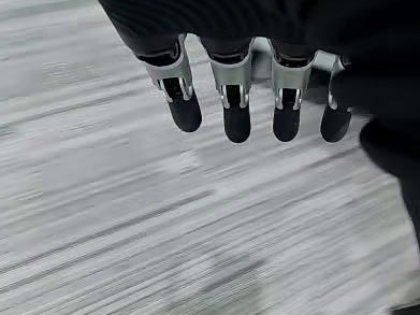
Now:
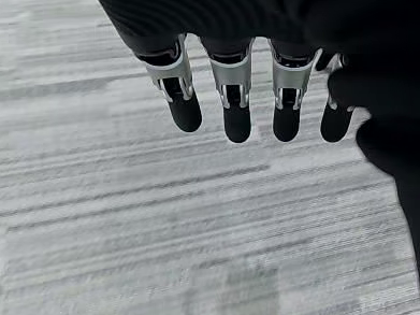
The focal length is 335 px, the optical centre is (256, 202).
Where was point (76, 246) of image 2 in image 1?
out of view
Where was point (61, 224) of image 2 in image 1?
out of view
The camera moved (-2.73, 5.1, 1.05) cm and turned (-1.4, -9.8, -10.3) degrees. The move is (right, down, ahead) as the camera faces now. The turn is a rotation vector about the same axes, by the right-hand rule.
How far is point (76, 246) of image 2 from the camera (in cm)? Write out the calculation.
Match in image 1: out of view, so can't triangulate
Estimated depth ~ 57.9 cm
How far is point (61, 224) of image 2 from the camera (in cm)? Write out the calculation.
Match in image 1: out of view, so can't triangulate
Estimated depth ~ 59.4 cm
